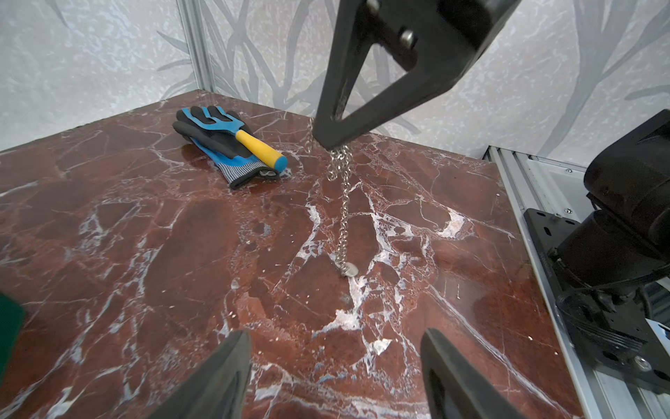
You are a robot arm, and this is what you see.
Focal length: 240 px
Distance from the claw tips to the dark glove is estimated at 33.1 centimeters.
